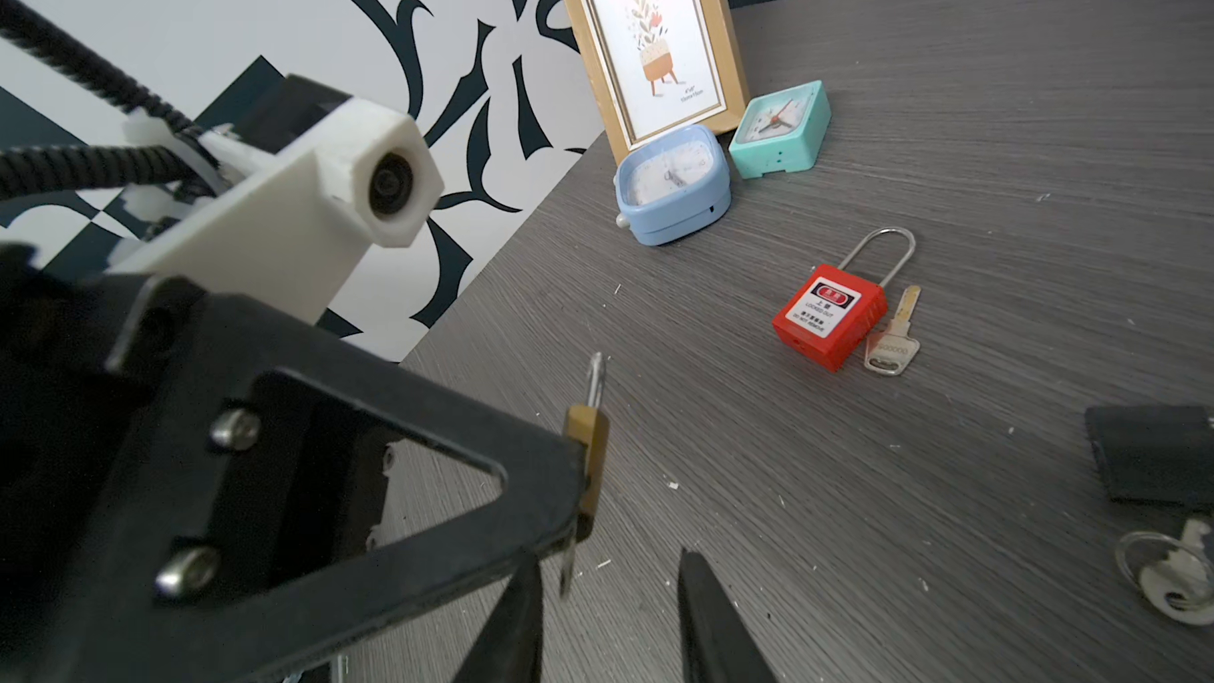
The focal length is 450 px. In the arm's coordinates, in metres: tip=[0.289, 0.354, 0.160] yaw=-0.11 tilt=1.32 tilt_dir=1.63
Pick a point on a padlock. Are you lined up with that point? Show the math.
Padlock: pixel (588, 456)
Spot straight below the gripper: (608, 575)
Gap right in the picture ≈ 0.006 m, after correcting for the viewing angle (in raw pixels, the point is left of the landing spot)
Gap up in the picture ≈ 0.016 m
Picture right, in the arm's axes = (cos(yaw), sin(yaw)) = (cos(-0.11), sin(-0.11)) = (0.994, -0.110)
Picture up, in the arm's axes = (-sin(yaw), cos(yaw)) = (0.110, 0.994)
Move = gap right × picture right + gap up × picture up = 0.006 × (0.994, -0.110) + 0.016 × (0.110, 0.994) = (0.008, 0.015) m
Target = tip + move = (0.289, 0.354) + (0.008, 0.015) = (0.297, 0.369) m
Length of the move = √(0.008² + 0.015²) = 0.017 m
Lined up (within 0.02 m)? 0.017 < 0.02, so yes
